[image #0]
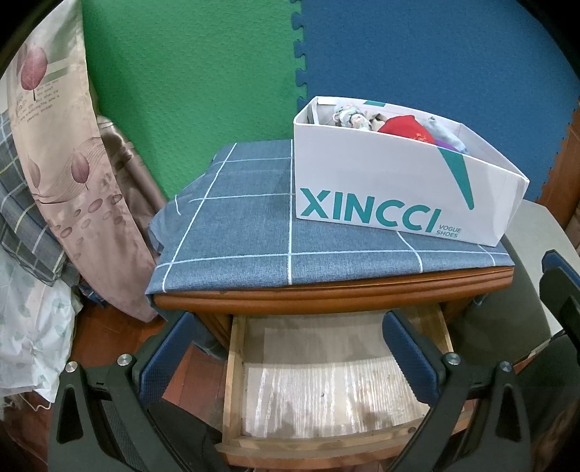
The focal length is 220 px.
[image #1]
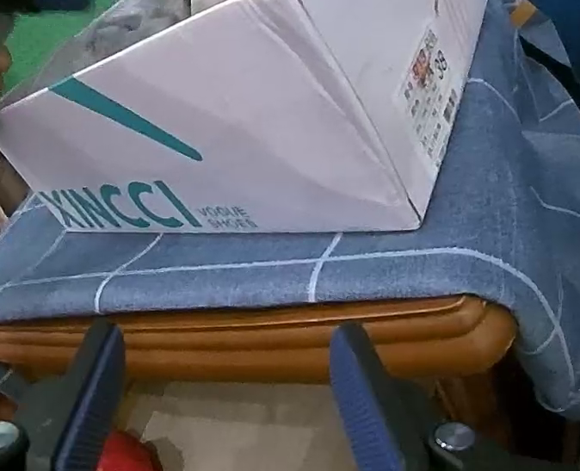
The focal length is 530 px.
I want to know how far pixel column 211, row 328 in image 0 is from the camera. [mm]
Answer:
337 mm
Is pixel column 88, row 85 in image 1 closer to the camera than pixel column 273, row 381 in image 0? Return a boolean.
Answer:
True
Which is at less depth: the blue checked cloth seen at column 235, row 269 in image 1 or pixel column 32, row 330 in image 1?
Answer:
The blue checked cloth seen at column 235, row 269 in image 1
